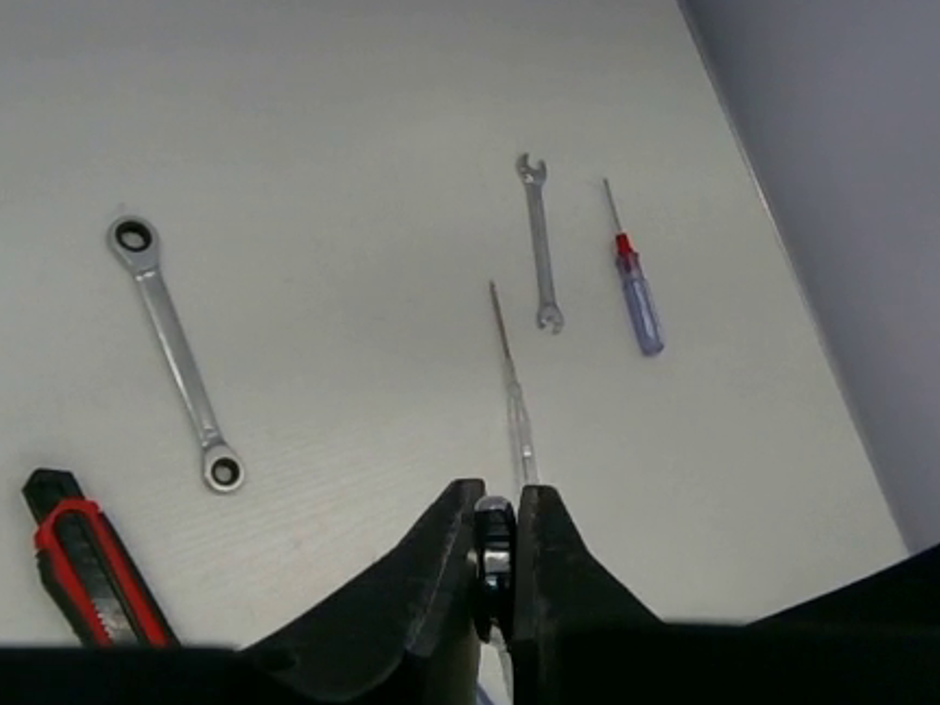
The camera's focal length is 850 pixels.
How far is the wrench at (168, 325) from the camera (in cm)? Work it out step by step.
Actual span ≈ 13.9 cm
Edge pixels: (124, 215), (234, 490)
Span in the image = √((234 - 124)² + (490 - 215)²) = 296 px
Depth = focal length · actual span / span in the image = 850 · 13.9 / 296 = 39.9 cm
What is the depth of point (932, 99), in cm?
62.4
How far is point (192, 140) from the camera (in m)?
0.430
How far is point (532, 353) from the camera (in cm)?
51.5
